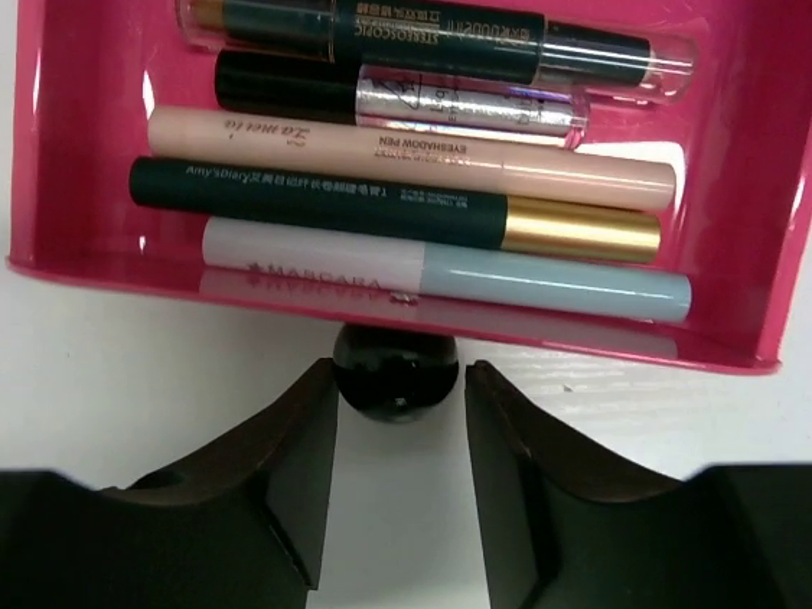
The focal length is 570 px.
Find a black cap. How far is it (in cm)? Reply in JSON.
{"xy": [260, 84], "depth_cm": 13.5}
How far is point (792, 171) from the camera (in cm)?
12.3
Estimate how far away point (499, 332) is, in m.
0.128
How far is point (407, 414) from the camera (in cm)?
13.0
